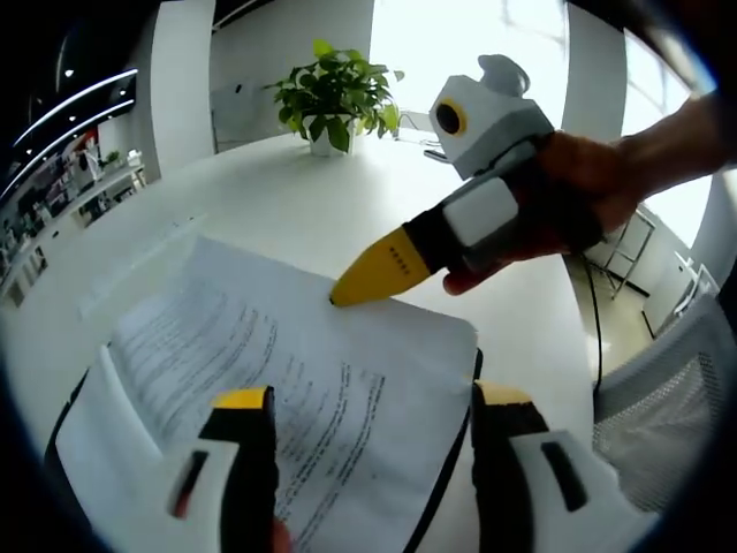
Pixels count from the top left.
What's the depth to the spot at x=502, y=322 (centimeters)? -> 20.5
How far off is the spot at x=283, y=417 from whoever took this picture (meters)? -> 0.123
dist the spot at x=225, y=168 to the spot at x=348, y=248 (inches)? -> 23.1
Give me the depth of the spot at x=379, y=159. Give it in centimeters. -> 62.5
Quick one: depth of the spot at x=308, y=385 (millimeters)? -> 143
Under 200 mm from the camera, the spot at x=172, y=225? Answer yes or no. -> No.
